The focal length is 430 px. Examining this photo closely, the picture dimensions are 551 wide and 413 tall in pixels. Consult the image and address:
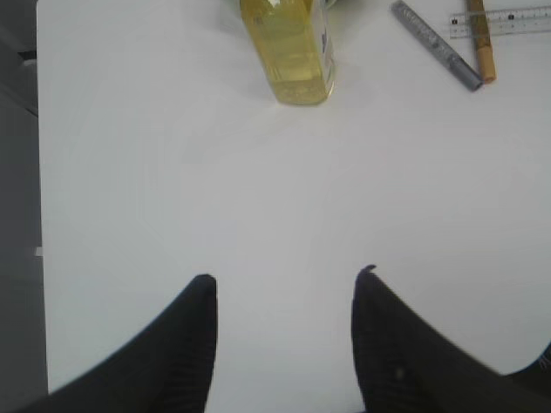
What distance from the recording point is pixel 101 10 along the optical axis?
0.549 metres

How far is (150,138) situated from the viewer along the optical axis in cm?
46.8

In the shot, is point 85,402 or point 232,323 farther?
point 232,323

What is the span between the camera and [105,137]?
0.483 m

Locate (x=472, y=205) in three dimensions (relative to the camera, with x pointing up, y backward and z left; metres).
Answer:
(0.001, -0.373, -0.170)

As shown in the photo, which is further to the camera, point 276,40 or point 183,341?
point 276,40

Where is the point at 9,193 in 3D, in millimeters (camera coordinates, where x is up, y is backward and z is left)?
(30, -1006, 618)

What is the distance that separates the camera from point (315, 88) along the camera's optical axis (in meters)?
0.415

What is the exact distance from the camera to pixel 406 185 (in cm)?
39.0

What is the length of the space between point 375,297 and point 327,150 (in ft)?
1.071

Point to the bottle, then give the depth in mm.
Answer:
(293, 49), 358 mm

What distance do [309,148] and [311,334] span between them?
0.571ft

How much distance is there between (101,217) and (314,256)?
0.228 metres

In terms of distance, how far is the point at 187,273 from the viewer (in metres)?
0.413

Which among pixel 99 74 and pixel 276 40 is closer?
pixel 276 40

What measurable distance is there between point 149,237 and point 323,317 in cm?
18.9

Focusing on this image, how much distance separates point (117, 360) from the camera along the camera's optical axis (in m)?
0.078

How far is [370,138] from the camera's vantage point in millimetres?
411
